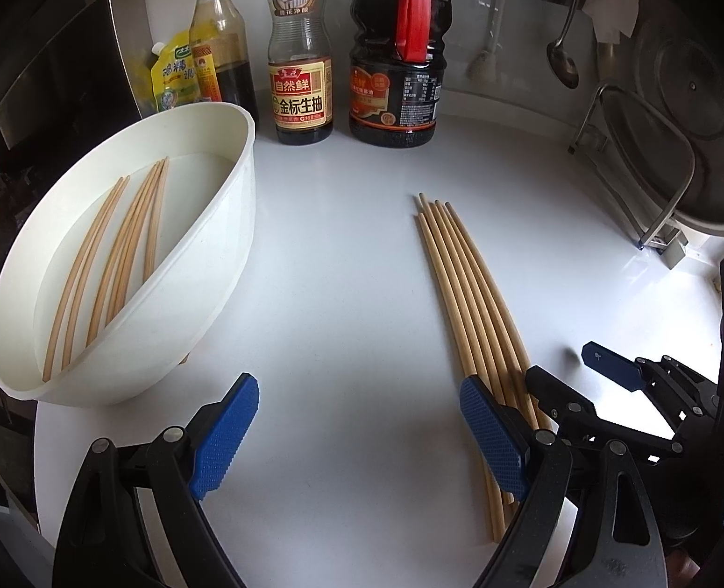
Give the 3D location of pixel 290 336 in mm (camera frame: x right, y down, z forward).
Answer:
(-43, 25, 168)

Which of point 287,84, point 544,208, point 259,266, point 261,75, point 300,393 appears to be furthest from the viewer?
point 261,75

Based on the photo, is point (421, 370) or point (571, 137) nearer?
point (421, 370)

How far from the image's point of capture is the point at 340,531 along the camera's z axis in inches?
4.33

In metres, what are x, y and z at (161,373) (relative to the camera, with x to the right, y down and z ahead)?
(-0.114, 0.045, 0.130)

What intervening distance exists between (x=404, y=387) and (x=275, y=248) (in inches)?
5.20

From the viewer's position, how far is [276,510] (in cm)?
11.4

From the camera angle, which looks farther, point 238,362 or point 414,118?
point 414,118

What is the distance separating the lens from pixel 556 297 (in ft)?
0.62

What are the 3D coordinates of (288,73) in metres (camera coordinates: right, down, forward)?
(-0.069, -0.210, 0.206)

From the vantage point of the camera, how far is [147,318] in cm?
9.6

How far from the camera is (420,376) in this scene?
157 millimetres

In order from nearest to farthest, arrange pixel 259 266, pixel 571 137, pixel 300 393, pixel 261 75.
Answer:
pixel 300 393 < pixel 259 266 < pixel 261 75 < pixel 571 137

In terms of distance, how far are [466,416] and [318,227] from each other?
16.8cm

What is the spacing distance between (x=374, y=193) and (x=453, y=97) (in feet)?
0.81

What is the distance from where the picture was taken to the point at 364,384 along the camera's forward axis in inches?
6.08

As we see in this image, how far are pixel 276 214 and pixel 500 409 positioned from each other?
8.26 inches

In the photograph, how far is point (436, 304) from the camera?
0.18m

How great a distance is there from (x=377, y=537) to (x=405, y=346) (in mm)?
113

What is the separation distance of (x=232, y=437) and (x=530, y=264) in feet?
0.76

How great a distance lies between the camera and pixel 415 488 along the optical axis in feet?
0.41

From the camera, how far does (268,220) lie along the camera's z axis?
0.22 meters

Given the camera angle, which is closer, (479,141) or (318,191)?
(318,191)
